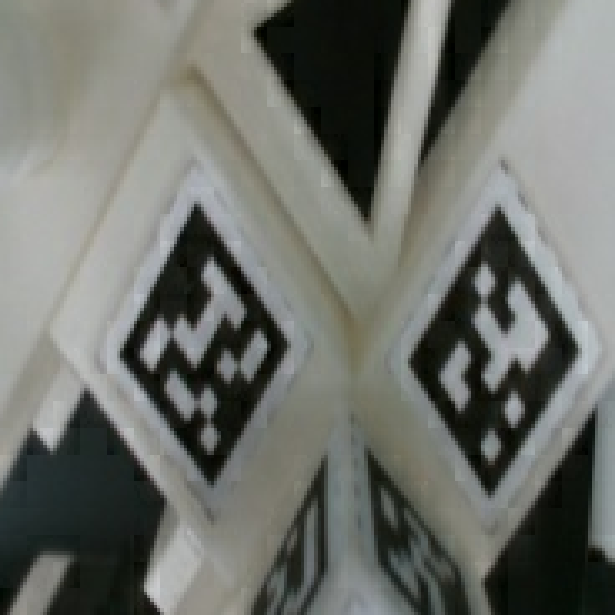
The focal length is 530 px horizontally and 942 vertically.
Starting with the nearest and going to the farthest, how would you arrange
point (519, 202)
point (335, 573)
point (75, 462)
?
point (335, 573)
point (519, 202)
point (75, 462)

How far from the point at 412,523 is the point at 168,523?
12.5 centimetres

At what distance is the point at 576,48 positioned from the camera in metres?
0.078

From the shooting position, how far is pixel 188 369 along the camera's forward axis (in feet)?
0.288

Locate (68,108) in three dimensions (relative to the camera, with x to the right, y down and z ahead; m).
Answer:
(-0.036, -0.017, 0.082)

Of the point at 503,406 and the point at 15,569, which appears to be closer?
the point at 503,406

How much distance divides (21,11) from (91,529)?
15.0 centimetres

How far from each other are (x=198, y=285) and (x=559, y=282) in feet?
0.189

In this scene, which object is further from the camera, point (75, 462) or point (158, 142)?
point (75, 462)

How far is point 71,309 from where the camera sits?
8.7 centimetres

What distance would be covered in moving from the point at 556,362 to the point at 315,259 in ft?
0.134

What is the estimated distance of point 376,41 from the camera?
0.564 ft

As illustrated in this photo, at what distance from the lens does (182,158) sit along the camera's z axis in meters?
0.082

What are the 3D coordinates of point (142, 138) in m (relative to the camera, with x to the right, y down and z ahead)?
(-0.025, -0.015, 0.082)

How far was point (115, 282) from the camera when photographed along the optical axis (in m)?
0.086

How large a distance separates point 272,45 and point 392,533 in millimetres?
123

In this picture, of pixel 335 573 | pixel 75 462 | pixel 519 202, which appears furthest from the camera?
pixel 75 462

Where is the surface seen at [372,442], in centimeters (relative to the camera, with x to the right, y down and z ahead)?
(1.1, 1.3, 8.7)

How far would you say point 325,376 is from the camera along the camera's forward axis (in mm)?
87

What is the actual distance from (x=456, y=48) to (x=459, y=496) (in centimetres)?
11.0

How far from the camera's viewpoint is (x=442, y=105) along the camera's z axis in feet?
0.576

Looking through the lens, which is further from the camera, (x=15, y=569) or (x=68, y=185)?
(x=15, y=569)

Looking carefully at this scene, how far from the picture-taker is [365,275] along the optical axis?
0.090m
